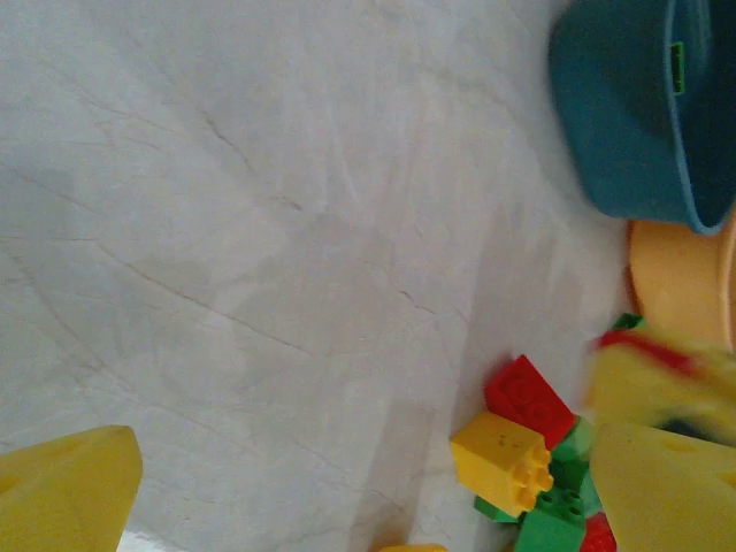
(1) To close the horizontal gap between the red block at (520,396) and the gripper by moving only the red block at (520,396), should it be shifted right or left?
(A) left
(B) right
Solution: A
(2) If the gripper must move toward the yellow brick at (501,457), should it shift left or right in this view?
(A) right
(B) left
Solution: A
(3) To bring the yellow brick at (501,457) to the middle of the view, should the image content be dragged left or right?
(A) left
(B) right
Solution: A
